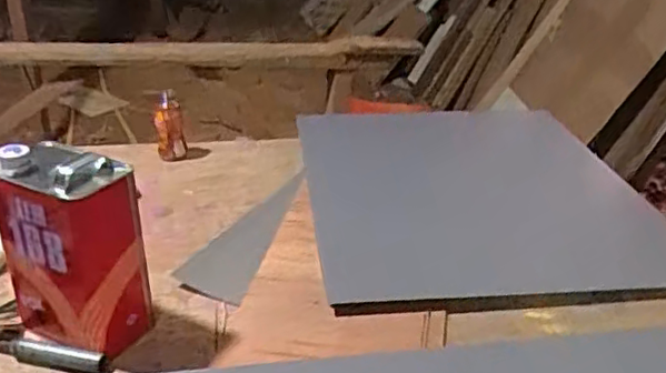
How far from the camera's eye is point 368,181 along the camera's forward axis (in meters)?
1.83

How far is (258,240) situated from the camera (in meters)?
1.14

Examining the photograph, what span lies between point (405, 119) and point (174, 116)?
0.60m

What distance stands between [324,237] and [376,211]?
158mm

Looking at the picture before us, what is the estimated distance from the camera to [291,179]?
138.6 centimetres

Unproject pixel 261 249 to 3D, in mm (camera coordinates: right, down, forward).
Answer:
(-116, 102, 1118)

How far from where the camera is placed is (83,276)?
86.4cm

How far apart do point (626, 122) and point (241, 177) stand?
1810 mm

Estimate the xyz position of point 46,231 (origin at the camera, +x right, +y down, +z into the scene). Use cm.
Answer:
(-34.8, 5.5, 83.2)

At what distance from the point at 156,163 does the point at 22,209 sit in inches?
26.51

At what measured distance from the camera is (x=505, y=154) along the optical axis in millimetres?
1842

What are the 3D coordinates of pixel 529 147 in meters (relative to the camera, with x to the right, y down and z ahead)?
(0.523, -0.105, 1.846)

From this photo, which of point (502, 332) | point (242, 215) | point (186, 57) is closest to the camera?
point (502, 332)

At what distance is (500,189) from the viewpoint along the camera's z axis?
1.88m

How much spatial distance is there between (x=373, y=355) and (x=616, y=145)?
6.828 ft

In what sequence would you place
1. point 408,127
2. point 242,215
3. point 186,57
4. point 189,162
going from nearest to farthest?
1. point 242,215
2. point 189,162
3. point 408,127
4. point 186,57

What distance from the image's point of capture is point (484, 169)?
1841 millimetres

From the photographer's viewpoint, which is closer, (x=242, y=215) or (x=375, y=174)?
(x=242, y=215)

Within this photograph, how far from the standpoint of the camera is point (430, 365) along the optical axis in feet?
2.79

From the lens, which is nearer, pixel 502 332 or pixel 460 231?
pixel 502 332

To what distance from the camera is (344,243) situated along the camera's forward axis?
188.3cm

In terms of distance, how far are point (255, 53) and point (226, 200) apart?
136.3cm

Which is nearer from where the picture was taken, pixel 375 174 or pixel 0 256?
pixel 0 256
